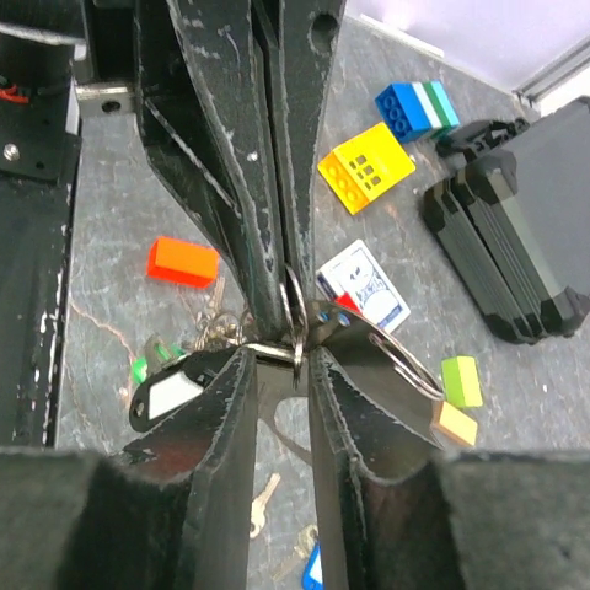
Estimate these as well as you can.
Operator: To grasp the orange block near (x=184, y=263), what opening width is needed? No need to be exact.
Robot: approximately 32mm
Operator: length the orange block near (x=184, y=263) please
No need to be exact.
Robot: approximately 54mm
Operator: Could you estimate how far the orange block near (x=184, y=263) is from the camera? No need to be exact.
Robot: approximately 418mm
